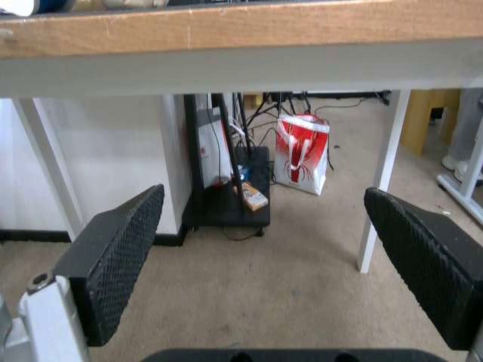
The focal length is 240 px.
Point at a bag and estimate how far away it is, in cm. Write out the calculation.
Position in the image: (302, 133)
Opposite edges: (276, 152), (326, 155)
Apparent size = sqrt((326 - 276)**2 + (155 - 152)**2) = 50 px
Real size ~ 27.9 cm
Depth = focal length * real size / apparent size = 240 * 27.9 / 50 = 133.9 cm
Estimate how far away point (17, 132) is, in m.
0.985
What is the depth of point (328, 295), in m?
0.900
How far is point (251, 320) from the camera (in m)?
0.842
